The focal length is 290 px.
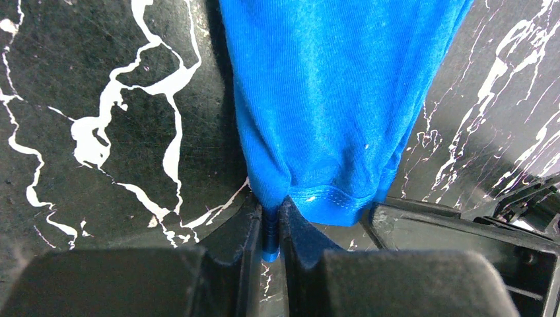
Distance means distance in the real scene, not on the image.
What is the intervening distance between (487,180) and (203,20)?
332 mm

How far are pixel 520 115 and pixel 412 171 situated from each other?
0.111 metres

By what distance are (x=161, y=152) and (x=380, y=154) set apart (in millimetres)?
101

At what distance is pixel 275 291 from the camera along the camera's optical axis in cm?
24.2

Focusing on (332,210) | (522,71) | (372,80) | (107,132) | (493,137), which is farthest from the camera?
(493,137)

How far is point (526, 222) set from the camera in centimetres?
43.0

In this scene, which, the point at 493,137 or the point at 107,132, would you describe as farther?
the point at 493,137

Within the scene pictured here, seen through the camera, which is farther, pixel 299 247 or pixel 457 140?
pixel 457 140

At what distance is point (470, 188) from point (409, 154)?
151 mm

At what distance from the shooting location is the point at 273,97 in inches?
4.15

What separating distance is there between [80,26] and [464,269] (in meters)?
0.098

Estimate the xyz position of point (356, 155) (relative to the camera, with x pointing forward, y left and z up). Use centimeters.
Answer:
(13.7, -3.9, 0.3)

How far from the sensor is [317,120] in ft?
0.388

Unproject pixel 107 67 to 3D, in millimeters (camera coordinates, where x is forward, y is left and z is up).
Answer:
(84, 50, 28)

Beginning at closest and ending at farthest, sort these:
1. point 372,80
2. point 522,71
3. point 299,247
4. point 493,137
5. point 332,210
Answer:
point 299,247 < point 372,80 < point 332,210 < point 522,71 < point 493,137

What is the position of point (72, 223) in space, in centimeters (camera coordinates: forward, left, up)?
(11.3, 8.1, -2.5)

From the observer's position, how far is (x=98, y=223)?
4.65 inches

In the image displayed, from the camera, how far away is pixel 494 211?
393 millimetres

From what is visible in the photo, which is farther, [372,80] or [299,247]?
[372,80]

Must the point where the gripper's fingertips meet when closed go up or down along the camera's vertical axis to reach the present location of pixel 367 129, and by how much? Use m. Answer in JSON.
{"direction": "up", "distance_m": 0.032}

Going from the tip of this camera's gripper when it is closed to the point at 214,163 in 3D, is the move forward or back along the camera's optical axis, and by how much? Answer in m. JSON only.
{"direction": "back", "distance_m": 0.024}

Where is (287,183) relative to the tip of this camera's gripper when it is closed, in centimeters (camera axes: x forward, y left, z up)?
(-1.7, -0.8, 0.7)

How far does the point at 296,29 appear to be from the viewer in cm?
9.4

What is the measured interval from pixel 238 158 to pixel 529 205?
0.493 meters

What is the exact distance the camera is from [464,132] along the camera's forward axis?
8.19 inches

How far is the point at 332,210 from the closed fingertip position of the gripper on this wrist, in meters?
0.037

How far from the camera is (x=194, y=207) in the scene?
137 mm
